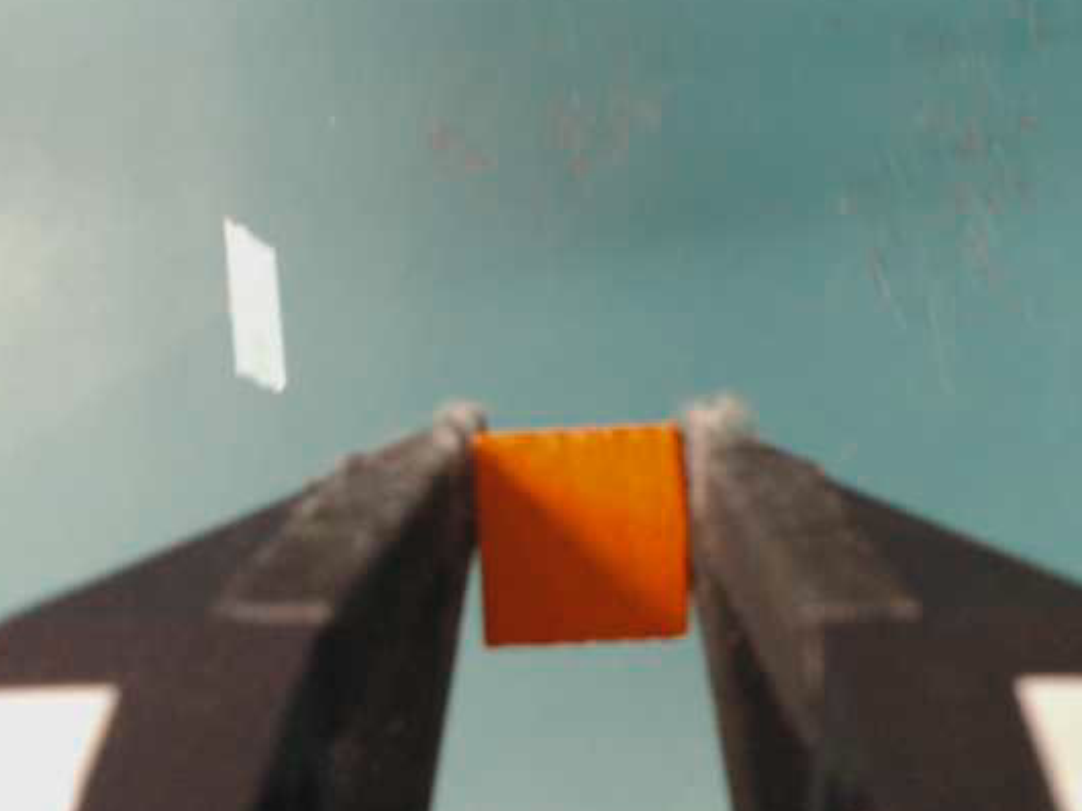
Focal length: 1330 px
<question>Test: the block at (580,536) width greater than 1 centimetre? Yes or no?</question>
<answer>yes</answer>
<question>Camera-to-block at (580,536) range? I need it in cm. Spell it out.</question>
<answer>fifteen centimetres</answer>
